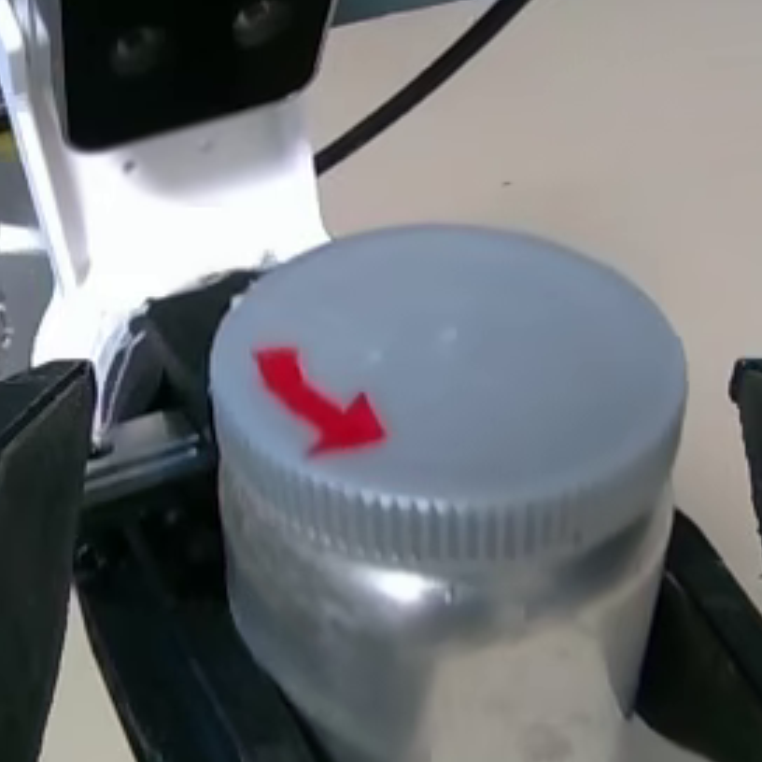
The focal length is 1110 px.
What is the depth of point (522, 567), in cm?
10.1
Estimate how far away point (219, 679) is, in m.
0.139
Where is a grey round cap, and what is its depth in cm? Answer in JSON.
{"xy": [444, 393], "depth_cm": 10.9}
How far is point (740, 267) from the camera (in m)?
0.429
